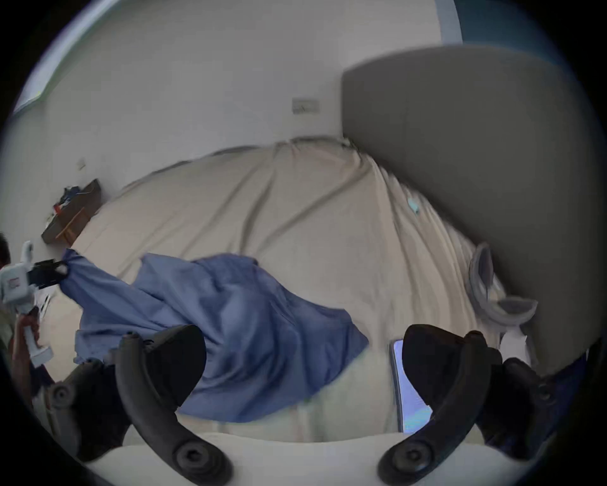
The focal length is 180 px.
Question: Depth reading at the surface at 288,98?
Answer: ~91 centimeters

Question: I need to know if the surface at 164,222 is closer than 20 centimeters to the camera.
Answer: no

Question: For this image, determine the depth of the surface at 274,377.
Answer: ~18 centimeters

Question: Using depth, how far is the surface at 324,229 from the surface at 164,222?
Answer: ~52 centimeters

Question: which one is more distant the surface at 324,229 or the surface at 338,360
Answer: the surface at 324,229

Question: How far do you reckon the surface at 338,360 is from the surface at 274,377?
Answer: ~8 centimeters

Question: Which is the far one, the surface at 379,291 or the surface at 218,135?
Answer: the surface at 218,135

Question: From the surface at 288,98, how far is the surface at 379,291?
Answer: ~122 centimeters

